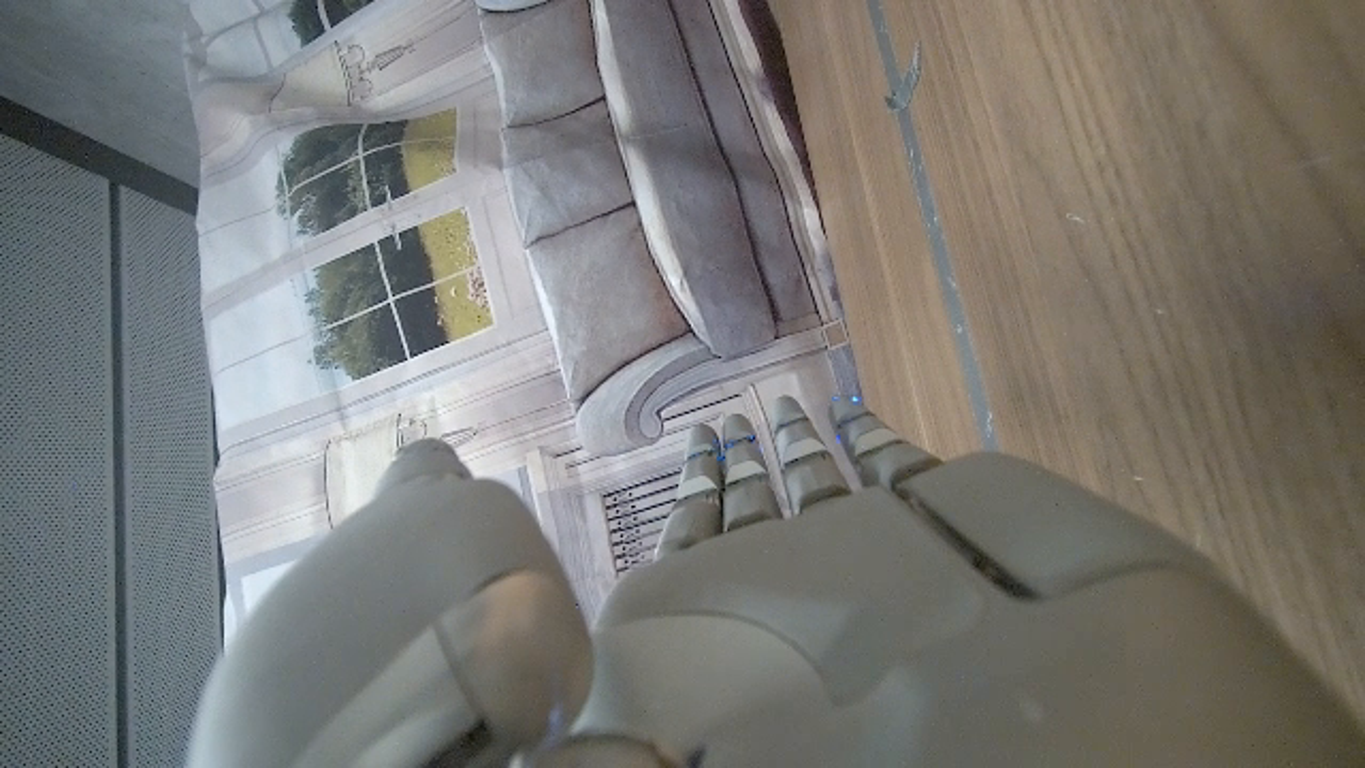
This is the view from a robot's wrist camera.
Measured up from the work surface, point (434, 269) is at 48 cm.
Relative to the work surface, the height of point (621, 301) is 25 cm.
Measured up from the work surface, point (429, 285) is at 49 cm.
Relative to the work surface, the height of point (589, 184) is 26 cm.
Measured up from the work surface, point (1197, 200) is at 0 cm.
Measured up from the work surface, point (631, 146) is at 21 cm.
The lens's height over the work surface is 12 cm.
